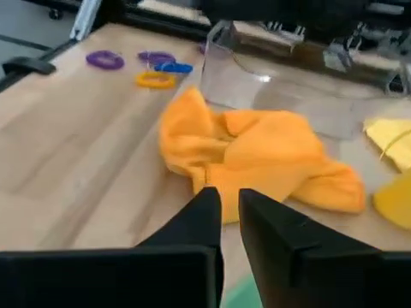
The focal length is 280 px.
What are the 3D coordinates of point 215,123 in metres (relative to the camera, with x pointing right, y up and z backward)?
(0.013, 0.038, -0.362)

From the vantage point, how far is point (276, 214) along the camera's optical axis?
0.265ft

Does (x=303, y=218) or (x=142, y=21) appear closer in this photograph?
(x=303, y=218)

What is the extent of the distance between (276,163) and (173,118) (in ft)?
0.40

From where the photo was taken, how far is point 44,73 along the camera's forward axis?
379 mm

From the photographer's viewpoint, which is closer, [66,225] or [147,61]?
[66,225]

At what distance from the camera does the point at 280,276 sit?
7.1 cm

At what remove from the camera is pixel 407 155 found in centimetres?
45.3

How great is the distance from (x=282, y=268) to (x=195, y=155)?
0.25m

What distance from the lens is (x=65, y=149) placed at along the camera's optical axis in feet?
1.01

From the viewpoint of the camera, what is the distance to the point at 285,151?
312 mm

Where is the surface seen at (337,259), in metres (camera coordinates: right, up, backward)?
(0.021, -0.017, -0.047)

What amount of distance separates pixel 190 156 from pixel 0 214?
0.605 feet

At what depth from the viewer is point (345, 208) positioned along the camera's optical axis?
0.33 meters

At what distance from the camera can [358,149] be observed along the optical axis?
1.434 ft

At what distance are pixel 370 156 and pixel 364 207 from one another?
116mm

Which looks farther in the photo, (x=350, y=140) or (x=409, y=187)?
(x=350, y=140)
